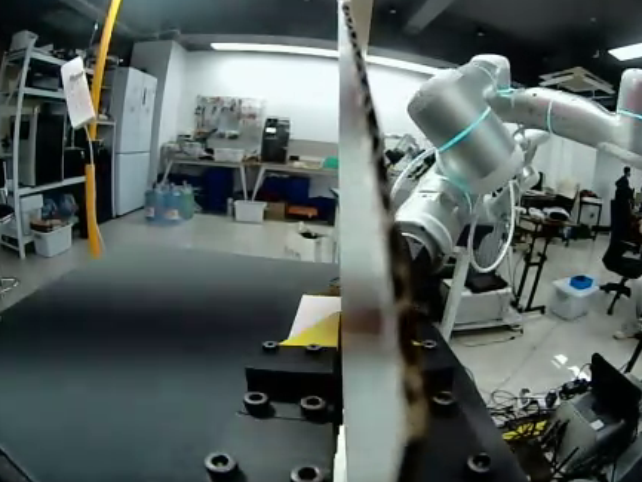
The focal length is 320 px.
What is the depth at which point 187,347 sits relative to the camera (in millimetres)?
361

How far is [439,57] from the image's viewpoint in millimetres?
4116

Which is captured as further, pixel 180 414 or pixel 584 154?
pixel 584 154

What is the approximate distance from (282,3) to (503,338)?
4872 millimetres

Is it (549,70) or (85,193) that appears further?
(549,70)

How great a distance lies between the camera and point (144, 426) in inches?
8.84

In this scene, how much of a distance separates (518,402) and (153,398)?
1468 mm

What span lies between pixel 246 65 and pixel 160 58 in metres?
1.441

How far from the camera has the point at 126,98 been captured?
10.038 feet

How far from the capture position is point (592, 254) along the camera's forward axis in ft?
12.235

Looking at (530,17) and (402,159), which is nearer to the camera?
(402,159)

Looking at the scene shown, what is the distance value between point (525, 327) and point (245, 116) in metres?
4.600

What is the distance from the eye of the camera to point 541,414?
0.932m

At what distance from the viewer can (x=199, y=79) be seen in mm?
4404

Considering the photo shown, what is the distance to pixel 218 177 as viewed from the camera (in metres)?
4.308

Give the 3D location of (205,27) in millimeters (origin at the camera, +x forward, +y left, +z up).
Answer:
(3876, 1944, 3279)

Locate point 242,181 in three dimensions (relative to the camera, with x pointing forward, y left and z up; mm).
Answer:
(4356, 1139, 830)
